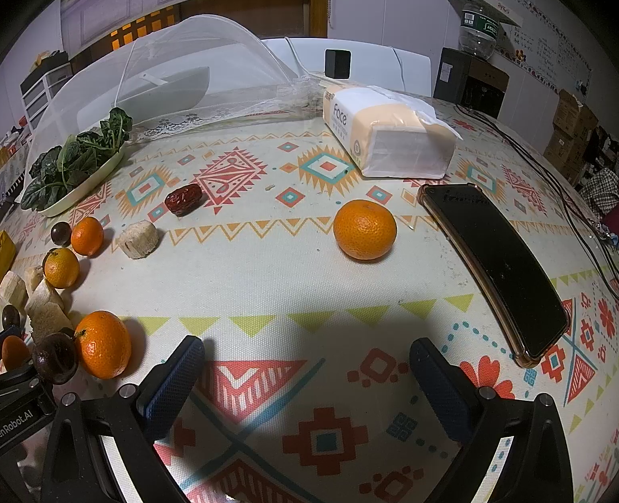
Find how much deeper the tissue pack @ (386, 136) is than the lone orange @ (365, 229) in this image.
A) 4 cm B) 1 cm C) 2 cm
A)
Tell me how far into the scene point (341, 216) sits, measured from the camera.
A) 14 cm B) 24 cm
A)
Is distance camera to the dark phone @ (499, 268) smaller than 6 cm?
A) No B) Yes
A)
